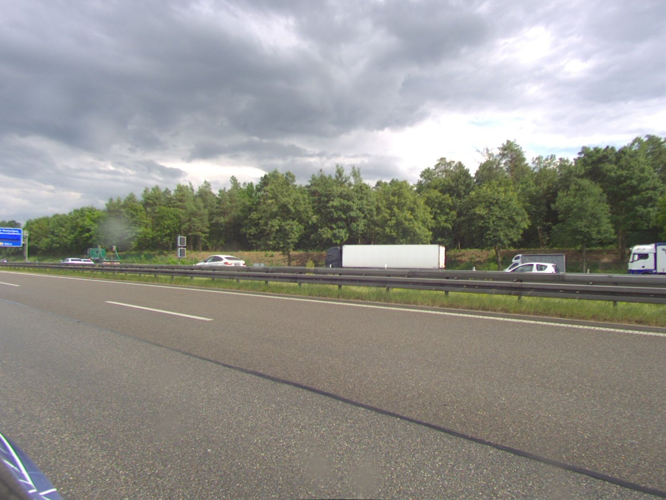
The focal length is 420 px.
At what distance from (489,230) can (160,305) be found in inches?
1864

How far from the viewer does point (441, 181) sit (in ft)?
227

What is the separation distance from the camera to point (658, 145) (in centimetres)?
6353

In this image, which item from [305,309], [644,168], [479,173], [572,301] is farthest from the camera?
[479,173]

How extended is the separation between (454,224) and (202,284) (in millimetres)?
55813

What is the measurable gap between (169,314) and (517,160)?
245ft

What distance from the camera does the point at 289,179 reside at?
2709 inches

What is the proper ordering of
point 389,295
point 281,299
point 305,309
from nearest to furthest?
point 305,309 → point 389,295 → point 281,299

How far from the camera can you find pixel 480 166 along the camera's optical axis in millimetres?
73100

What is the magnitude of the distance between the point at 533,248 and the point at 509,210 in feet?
63.1

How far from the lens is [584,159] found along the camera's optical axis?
6499 centimetres

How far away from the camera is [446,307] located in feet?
35.0

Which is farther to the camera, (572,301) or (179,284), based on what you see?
(179,284)

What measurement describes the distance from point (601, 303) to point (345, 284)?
7136 millimetres

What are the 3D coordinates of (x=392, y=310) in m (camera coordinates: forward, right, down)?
(10.41, 1.50, 1.48)

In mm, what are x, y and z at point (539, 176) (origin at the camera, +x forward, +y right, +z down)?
(68608, 34527, -11868)

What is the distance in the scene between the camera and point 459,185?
217 ft

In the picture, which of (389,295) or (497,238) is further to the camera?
(497,238)

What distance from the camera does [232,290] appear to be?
56.6 feet

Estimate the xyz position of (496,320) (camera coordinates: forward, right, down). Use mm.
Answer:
(8369, 3335, 1394)

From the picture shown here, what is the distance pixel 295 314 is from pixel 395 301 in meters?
3.19

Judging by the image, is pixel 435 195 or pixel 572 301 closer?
pixel 572 301

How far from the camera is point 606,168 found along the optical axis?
52.7 metres
